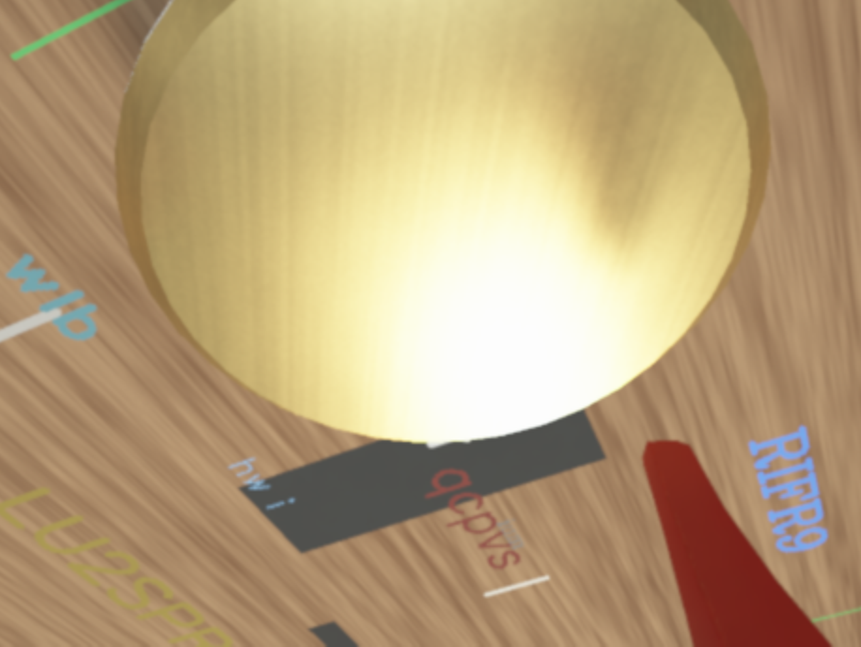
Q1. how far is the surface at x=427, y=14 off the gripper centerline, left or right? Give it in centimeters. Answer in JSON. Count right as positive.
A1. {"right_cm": 1.4}

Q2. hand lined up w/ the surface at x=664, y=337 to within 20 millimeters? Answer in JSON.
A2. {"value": false}

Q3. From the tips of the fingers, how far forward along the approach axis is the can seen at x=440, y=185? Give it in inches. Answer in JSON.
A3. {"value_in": 0.8}

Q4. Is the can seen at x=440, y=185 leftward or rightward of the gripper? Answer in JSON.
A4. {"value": "right"}

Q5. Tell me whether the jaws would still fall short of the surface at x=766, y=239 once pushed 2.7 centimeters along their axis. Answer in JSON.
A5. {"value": true}

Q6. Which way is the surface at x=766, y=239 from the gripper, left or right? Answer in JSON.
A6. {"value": "right"}

